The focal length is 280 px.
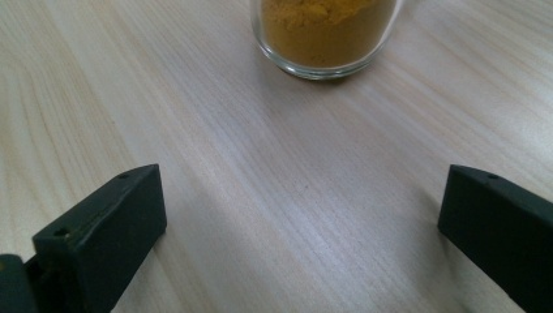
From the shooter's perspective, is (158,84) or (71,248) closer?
(71,248)

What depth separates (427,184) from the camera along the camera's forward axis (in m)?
0.145

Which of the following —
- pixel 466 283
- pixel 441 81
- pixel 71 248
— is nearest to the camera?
pixel 71 248

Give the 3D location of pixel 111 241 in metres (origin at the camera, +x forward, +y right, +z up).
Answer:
(0.076, -0.044, -0.023)

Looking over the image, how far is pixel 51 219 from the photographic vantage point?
140 millimetres

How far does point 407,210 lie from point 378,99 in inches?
2.60

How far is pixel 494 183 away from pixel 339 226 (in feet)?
0.223

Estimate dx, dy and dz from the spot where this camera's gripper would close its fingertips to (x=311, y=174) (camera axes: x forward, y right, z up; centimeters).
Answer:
(3.5, 0.9, -0.3)

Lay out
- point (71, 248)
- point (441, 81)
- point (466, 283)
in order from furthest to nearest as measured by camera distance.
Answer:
point (441, 81)
point (466, 283)
point (71, 248)

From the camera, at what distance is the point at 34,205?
14.3 cm

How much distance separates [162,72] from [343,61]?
11.0cm

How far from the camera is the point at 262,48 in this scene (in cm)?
17.5

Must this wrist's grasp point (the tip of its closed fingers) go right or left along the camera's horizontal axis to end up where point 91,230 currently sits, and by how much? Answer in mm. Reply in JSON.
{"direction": "left", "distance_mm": 54}

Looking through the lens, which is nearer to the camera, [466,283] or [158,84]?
[466,283]

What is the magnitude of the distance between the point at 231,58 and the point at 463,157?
0.147m

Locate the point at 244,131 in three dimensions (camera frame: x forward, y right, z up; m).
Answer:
(0.158, -0.018, 0.014)

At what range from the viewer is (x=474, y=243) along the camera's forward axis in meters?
0.090

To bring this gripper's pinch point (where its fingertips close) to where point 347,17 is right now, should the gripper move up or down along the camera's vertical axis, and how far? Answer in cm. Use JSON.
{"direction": "up", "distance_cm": 7.2}

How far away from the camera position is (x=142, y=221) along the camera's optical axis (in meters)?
0.091

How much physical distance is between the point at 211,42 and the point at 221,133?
7.0 cm

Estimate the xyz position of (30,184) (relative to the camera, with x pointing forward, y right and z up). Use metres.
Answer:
(0.147, -0.128, -0.015)

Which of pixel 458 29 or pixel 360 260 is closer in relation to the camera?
pixel 360 260

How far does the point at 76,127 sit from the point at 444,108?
0.693ft

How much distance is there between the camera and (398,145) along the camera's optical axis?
0.154m

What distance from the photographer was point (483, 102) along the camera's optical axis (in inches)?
6.50

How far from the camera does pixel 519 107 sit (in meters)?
0.163

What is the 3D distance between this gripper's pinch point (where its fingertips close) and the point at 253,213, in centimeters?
4.0
